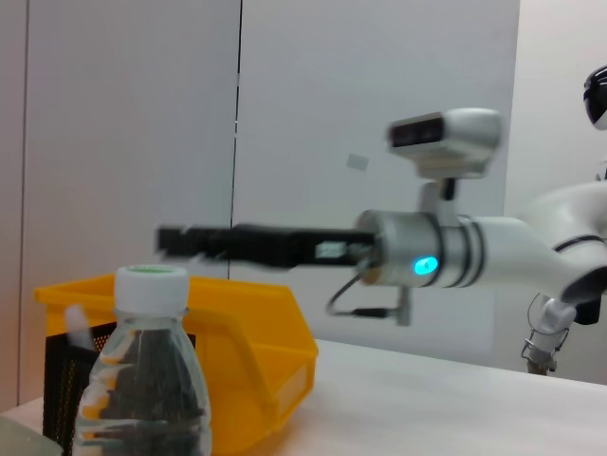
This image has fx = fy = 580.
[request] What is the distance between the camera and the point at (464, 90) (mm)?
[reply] 812 millimeters
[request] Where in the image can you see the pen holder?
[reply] (62, 389)
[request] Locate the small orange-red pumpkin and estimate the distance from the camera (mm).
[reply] not visible
